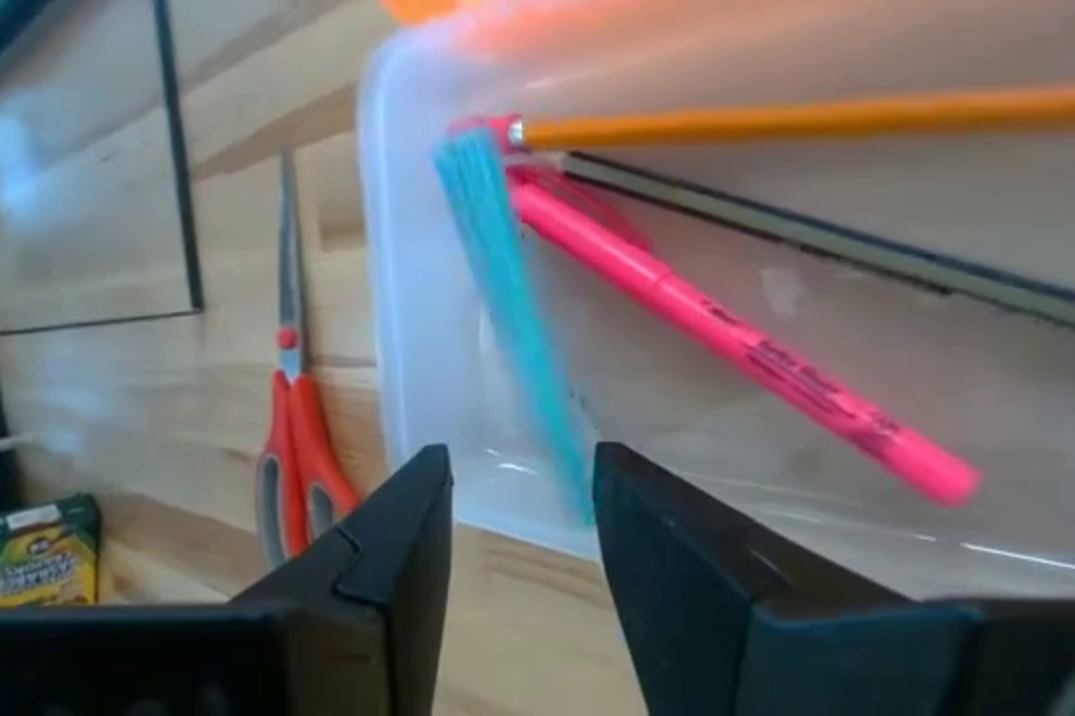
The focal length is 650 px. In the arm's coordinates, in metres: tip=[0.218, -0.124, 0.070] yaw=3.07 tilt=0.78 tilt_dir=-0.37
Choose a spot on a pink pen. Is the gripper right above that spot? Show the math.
Pink pen: at (737, 349)
Where the gripper would land: (723, 400)
Error right in the picture ≈ 0.010 m
Error up in the picture ≈ 0.016 m
Picture right, in the arm's axes = (cos(yaw), sin(yaw)) = (cos(3.07), sin(3.07)) = (-0.997, 0.072)
Picture up, in the arm's axes = (-sin(yaw), cos(yaw)) = (-0.072, -0.997)
Move = error right · picture right + error up · picture up = 0.010 · (-0.997, 0.072) + 0.016 · (-0.072, -0.997) = (-0.011, -0.015) m
Target = tip + move = (0.218, -0.124) + (-0.011, -0.015) = (0.207, -0.139) m
Distance to move = √((-0.011)² + (-0.015)²) = 0.019 m
Lined up (within 0.02 m)? 0.019 < 0.02, so yes
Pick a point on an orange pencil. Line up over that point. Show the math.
Orange pencil: at (777, 120)
Where the gripper would land: (723, 400)
Error right in the picture ≈ 0.010 m
Error up in the picture ≈ 0.067 m
Picture right, in the arm's axes = (cos(yaw), sin(yaw)) = (cos(3.07), sin(3.07)) = (-0.997, 0.072)
Picture up, in the arm's axes = (-sin(yaw), cos(yaw)) = (-0.072, -0.997)
Move = error right · picture right + error up · picture up = 0.010 · (-0.997, 0.072) + 0.067 · (-0.072, -0.997) = (-0.015, -0.066) m
Target = tip + move = (0.218, -0.124) + (-0.015, -0.066) = (0.203, -0.190) m
Distance to move = √((-0.015)² + (-0.066)²) = 0.068 m
Lined up to begin with (within 0.02 m)? 0.068 ≥ 0.02, so no
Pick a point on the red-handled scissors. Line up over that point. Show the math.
Red-handled scissors: at (295, 438)
Where the gripper would land: (723, 400)
Error right in the picture ≈ -0.178 m
Error up in the picture ≈ -0.042 m
Picture right, in the arm's axes = (cos(yaw), sin(yaw)) = (cos(3.07), sin(3.07)) = (-0.997, 0.072)
Picture up, in the arm's axes = (-sin(yaw), cos(yaw)) = (-0.072, -0.997)
Move = error right · picture right + error up · picture up = -0.178 · (-0.997, 0.072) + (-0.042) · (-0.072, -0.997) = (0.180, 0.029) m
Target = tip + move = (0.218, -0.124) + (0.180, 0.029) = (0.398, -0.095) m
Distance to move = √(0.180² + 0.029²) = 0.182 m
Lined up to begin with (within 0.02 m)? 0.182 ≥ 0.02, so no
